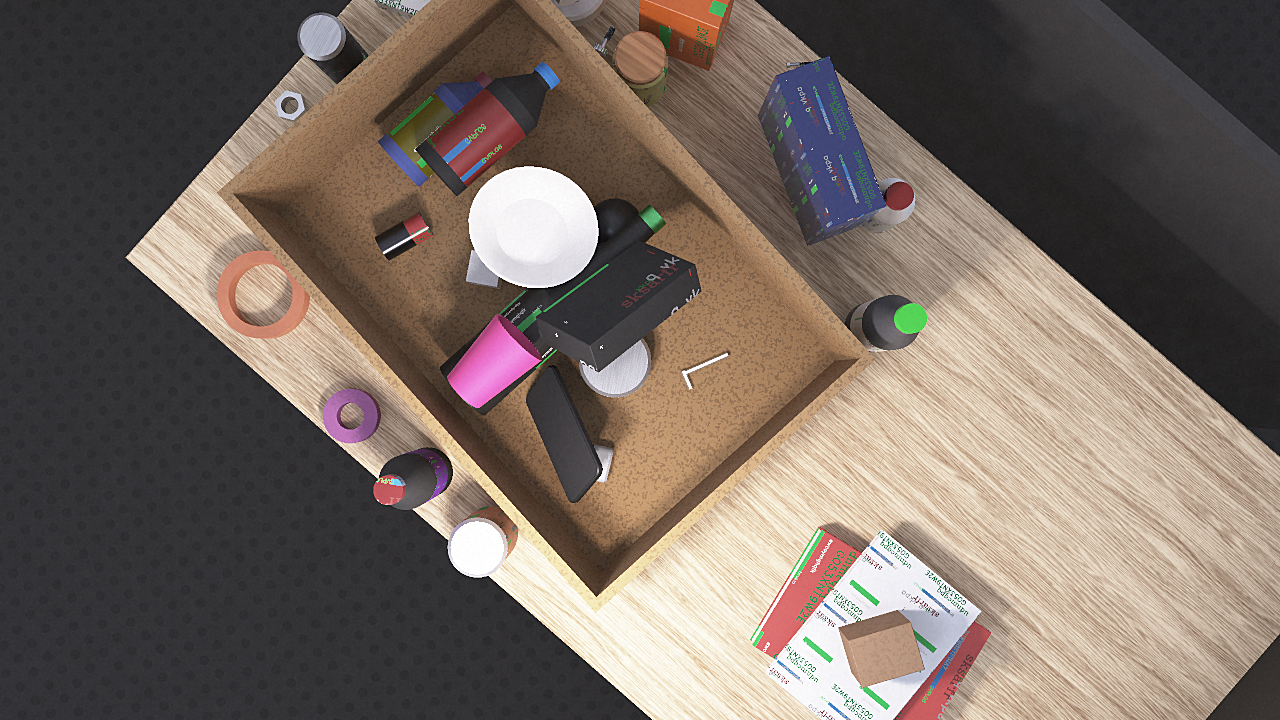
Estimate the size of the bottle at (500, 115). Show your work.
Physical span ≈ 17.4 cm
Endpoints: (436, 172), (551, 71)
Span in the image = √((551 - 436)² + (172 - 71)²) = 153 px
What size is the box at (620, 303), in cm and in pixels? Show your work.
Physical span ≈ 16.8 cm
Endpoints: (559, 350), (681, 258)
Span in the image = √((681 - 559)² + (350 - 258)²) = 153 px
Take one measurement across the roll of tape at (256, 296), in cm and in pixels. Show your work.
Physical span ≈ 10.6 cm
Endpoints: (229, 265), (289, 332)
Span in the image = √((289 - 229)² + (332 - 265)²) = 90 px
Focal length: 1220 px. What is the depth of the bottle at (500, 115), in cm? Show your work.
Distance from the camera = focal length × physical span / span in the image = 1220 × 17.4 / 153 = 138.7 cm
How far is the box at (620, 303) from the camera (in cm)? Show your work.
Distance from the camera = focal length × physical span / span in the image = 1220 × 16.8 / 153 = 134.0 cm
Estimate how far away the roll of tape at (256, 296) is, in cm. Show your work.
Distance from the camera = focal length × physical span / span in the image = 1220 × 10.6 / 90 = 143.7 cm
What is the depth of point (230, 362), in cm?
213.7
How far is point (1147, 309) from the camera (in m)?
1.86
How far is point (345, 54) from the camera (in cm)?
135.2
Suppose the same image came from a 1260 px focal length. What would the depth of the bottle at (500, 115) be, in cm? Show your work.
Distance from the camera = focal length × physical span / span in the image = 1260 × 17.4 / 153 = 143.3 cm
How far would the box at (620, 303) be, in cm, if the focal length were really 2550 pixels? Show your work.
Distance from the camera = focal length × physical span / span in the image = 2550 × 16.8 / 153 = 280.0 cm
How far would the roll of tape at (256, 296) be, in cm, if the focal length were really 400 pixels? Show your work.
Distance from the camera = focal length × physical span / span in the image = 400 × 10.6 / 90 = 47.1 cm
